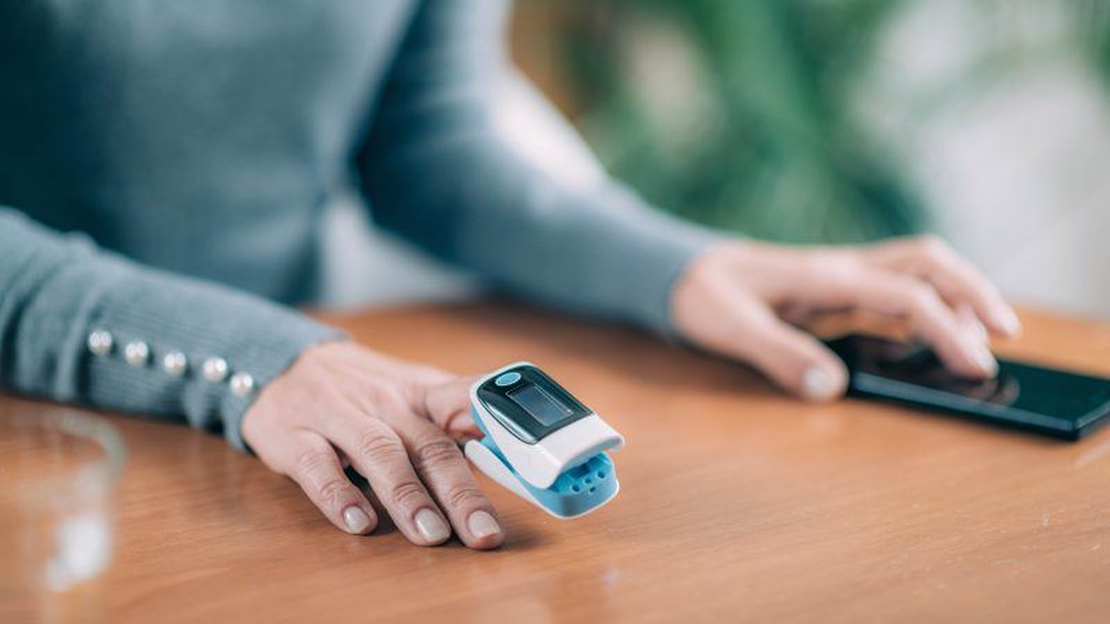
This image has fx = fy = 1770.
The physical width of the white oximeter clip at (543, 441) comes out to 1.5 in.
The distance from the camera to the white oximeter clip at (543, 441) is 22.7 in.
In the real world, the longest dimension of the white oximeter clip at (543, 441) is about 2.3 in.
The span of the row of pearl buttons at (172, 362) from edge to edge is 0.4 in.
